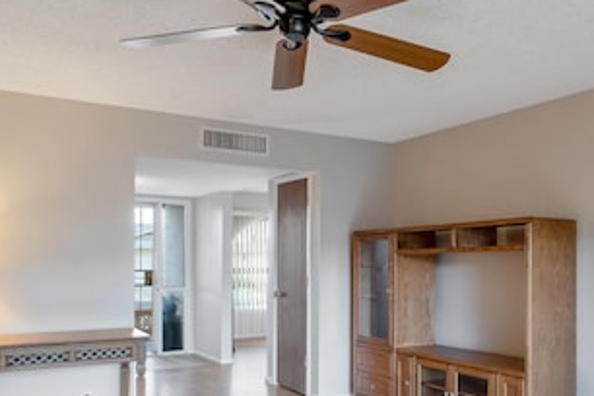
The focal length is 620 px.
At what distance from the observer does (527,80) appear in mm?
3935

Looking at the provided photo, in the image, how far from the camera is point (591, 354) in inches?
152

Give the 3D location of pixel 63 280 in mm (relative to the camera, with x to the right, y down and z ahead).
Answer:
(-1659, 614, 4607)

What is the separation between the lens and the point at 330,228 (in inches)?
225

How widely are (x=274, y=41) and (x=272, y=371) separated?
402 centimetres

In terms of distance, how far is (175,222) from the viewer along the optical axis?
8.97m

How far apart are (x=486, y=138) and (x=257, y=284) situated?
5.87 meters

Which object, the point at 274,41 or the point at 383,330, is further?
the point at 383,330

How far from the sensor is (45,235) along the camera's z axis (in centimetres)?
459

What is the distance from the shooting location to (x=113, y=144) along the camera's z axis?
4.86m

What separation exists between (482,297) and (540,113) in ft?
4.88

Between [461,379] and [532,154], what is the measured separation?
5.72 ft

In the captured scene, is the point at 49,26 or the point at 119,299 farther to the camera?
the point at 119,299

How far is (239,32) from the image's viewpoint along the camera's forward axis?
8.62ft

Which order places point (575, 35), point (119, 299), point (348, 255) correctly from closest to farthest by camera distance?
point (575, 35) < point (119, 299) < point (348, 255)

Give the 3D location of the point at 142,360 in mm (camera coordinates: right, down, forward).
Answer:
(-1014, 1089, 4135)

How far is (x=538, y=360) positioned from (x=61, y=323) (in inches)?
132

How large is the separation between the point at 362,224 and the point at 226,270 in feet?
9.30

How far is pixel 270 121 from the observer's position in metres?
5.27

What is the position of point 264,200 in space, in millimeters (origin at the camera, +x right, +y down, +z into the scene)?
(-445, 74, 9413)

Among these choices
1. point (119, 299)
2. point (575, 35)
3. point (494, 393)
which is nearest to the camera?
point (575, 35)

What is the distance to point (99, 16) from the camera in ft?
10.5

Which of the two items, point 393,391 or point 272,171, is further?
point 272,171
